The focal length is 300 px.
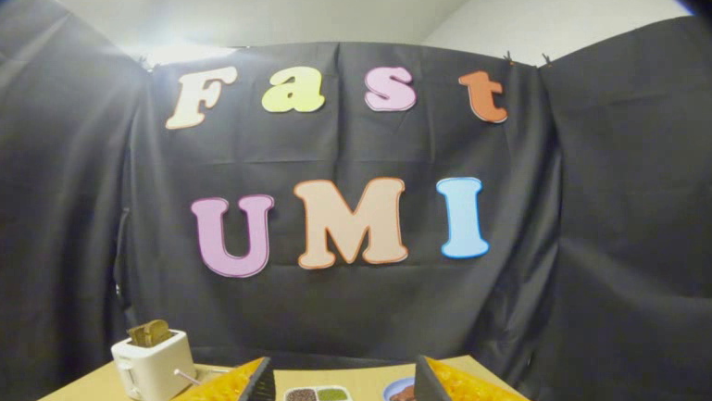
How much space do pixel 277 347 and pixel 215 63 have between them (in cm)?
142.6

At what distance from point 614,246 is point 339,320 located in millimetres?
954

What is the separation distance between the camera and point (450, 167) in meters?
1.03

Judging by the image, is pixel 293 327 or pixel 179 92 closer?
pixel 293 327

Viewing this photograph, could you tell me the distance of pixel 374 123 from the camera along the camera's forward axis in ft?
3.52

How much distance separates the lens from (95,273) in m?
0.86

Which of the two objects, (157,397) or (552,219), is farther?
(552,219)

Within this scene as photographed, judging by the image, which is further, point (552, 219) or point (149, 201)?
point (149, 201)

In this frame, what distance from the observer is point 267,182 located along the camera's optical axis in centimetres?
104.2

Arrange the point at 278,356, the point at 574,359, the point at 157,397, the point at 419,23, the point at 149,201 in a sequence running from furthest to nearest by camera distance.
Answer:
the point at 419,23
the point at 149,201
the point at 278,356
the point at 574,359
the point at 157,397

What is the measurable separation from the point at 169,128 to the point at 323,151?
0.71 m

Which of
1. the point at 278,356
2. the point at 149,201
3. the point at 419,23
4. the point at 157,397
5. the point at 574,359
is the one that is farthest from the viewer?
the point at 419,23

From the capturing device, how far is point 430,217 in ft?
3.25

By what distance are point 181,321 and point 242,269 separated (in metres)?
0.38

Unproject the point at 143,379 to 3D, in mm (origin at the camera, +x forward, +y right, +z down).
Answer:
(425, -476, 423)

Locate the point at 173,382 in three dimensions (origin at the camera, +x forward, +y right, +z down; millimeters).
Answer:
(496, -442, 476)

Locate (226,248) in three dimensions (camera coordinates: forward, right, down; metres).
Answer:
(1.007, -0.465, 0.186)

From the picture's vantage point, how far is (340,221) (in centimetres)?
100.1

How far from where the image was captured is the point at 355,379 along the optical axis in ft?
2.22

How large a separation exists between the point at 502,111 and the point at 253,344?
4.576 ft

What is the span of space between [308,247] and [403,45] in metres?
1.04

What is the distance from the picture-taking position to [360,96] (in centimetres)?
110.0

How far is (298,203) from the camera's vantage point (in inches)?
40.22
